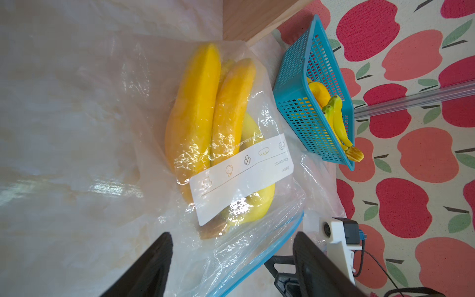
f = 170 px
For the TCP to aim directly at the banana at <190, 120>, the required in-plane correction is 40 mm to the left and 40 mm up.
The banana at <190, 120> lies ahead of the gripper tips, along the gripper axis, by 81 mm.
The camera sees the white label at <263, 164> at a depth of 192 mm.
To be in line with the white label, the fingertips should slide 33 mm to the right.
